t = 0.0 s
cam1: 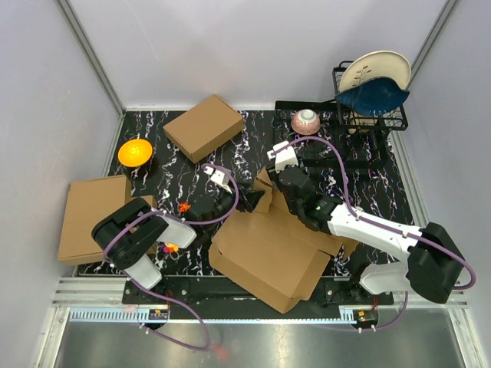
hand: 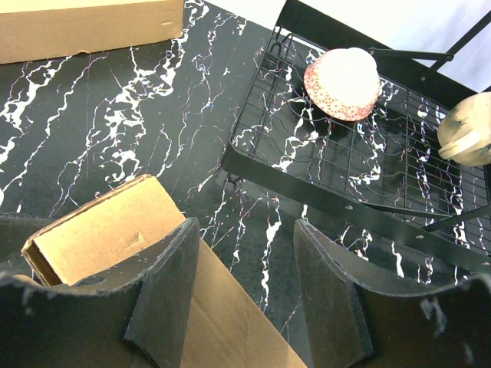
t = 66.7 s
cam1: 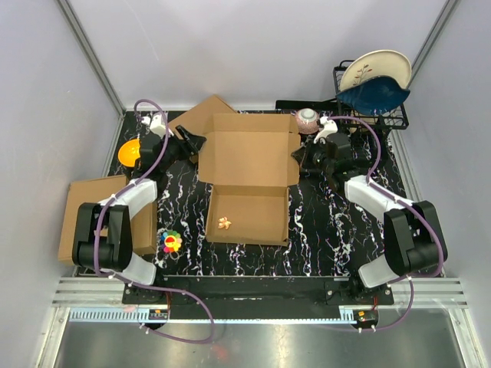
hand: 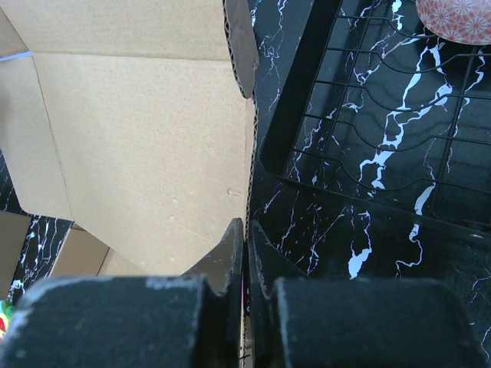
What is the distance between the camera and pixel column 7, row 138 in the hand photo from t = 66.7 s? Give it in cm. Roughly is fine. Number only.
29
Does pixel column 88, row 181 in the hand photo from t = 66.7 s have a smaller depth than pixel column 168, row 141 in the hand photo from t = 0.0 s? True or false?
true
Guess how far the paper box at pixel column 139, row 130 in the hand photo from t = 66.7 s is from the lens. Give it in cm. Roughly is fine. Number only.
21
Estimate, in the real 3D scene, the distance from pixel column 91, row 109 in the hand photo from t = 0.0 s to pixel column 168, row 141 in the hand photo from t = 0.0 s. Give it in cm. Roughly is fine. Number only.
10
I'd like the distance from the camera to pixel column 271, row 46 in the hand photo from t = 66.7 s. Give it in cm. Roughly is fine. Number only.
36
